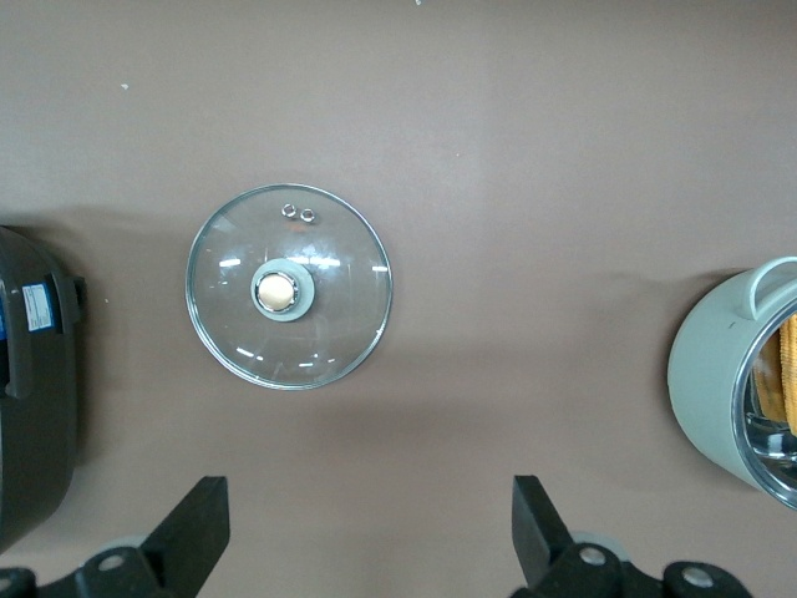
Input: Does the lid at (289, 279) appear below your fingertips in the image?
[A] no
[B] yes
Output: [A]
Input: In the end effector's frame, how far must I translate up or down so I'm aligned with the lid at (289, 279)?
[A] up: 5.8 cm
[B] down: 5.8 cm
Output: [A]
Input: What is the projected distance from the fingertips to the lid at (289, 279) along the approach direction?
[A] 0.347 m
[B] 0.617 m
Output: [A]
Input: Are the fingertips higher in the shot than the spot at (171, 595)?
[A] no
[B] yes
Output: [B]
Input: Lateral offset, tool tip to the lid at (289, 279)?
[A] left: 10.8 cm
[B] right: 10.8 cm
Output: [A]
